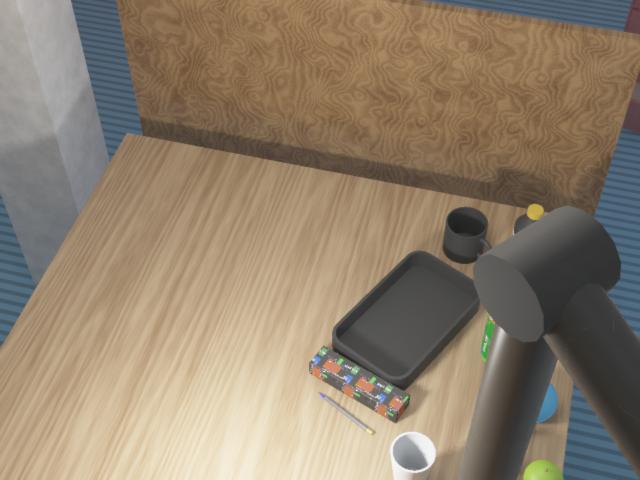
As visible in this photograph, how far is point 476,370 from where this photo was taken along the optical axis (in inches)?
71.76

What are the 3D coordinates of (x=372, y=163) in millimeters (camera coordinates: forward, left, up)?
(2243, -122, 177)

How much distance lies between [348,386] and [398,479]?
207mm

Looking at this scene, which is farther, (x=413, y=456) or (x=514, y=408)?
(x=413, y=456)

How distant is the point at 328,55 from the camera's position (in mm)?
2040

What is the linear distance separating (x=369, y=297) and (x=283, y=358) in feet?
0.68

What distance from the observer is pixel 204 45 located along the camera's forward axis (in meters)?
2.11

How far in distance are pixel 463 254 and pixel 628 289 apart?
1.23 metres

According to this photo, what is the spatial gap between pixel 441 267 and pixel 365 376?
0.30 m

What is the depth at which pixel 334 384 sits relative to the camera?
1.79m

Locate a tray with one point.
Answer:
[407, 319]

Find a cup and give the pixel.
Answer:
(412, 456)

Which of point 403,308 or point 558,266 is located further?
point 403,308

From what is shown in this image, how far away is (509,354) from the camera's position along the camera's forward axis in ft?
3.56

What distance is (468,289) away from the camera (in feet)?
6.32

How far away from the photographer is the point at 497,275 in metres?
1.00

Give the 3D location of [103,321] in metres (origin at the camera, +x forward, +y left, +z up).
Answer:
(1.904, 0.426, -0.160)

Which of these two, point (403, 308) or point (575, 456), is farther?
point (575, 456)

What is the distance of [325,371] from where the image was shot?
70.11 inches
